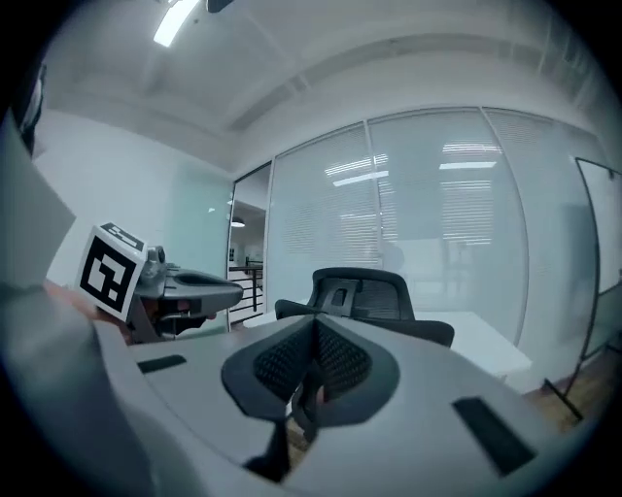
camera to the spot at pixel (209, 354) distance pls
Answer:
Roughly 5.0 cm from the viewpoint.
